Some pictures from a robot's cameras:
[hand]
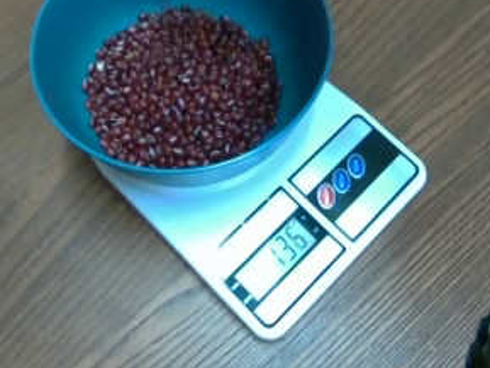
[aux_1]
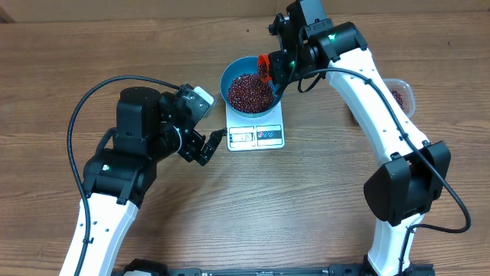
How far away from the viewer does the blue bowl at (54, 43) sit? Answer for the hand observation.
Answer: 314 mm, roughly.
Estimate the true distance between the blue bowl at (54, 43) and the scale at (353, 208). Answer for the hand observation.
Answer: That's roughly 206 mm.
